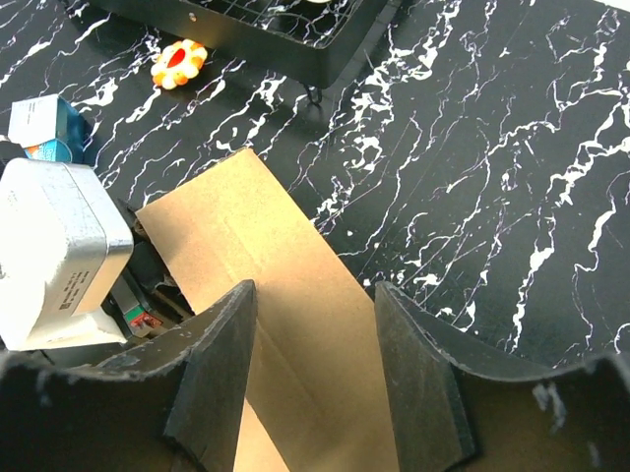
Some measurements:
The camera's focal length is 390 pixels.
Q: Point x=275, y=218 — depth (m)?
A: 0.165 meters
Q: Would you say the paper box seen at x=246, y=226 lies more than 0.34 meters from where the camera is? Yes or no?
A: no
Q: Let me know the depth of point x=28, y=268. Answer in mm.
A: 112 millimeters
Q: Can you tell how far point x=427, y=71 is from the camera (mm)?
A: 422 millimeters
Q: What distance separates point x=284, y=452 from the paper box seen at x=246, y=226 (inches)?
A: 3.4 inches
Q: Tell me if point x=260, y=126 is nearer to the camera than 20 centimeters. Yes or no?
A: no
